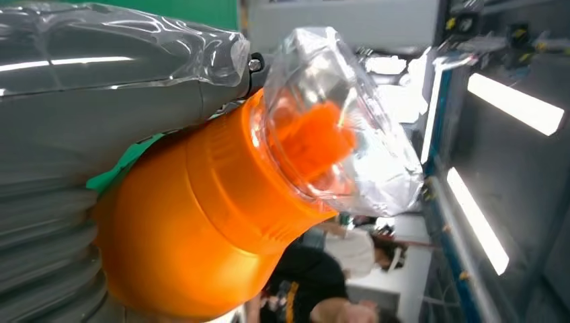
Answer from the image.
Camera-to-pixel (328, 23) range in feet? 4.7
